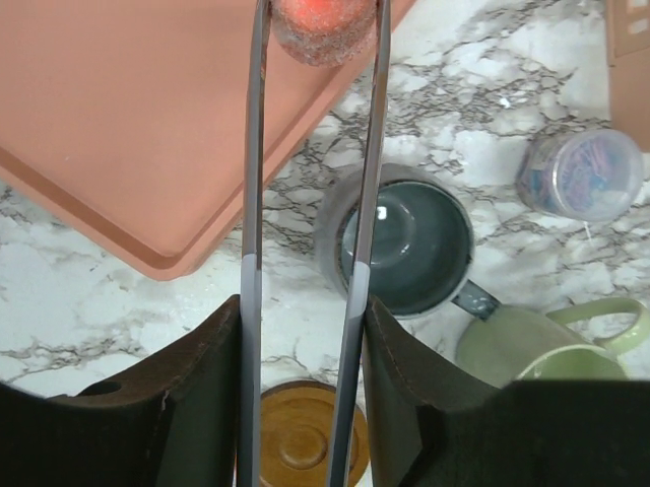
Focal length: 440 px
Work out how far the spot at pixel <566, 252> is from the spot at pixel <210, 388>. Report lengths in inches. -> 13.1
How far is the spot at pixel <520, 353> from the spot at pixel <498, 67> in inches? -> 7.9
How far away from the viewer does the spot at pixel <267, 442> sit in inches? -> 13.5
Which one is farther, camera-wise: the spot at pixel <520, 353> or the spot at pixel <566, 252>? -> spot at pixel <566, 252>
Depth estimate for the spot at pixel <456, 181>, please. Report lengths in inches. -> 12.8
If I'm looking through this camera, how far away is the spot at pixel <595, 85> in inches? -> 12.7
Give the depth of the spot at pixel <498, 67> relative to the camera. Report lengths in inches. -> 12.4
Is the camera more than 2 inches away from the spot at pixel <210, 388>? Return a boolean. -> true
